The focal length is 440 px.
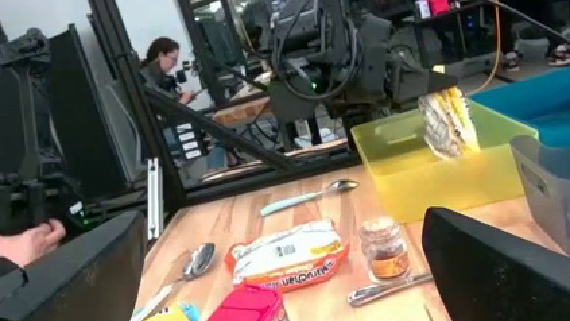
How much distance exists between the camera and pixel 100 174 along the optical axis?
142.44 inches

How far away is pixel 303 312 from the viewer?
42.4 cm

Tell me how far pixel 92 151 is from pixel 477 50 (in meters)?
3.507

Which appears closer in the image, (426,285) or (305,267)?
(426,285)

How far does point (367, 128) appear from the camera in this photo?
0.730 metres

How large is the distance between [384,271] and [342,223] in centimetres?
16.1

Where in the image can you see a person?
(163, 60)

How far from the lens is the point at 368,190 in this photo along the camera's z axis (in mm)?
655

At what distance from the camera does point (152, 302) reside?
0.511 m

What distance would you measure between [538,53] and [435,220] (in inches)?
172.97

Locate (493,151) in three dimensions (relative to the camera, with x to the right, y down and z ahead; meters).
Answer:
(0.228, -0.010, 0.493)

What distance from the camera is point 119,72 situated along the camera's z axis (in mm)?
765

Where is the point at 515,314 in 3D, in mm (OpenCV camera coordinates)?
(40, 27, 79)

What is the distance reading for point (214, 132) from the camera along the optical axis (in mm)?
806

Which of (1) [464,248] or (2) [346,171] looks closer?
(1) [464,248]

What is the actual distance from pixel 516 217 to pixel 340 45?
0.909 feet

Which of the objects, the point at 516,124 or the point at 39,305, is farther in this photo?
the point at 516,124

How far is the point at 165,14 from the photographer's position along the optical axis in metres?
3.591
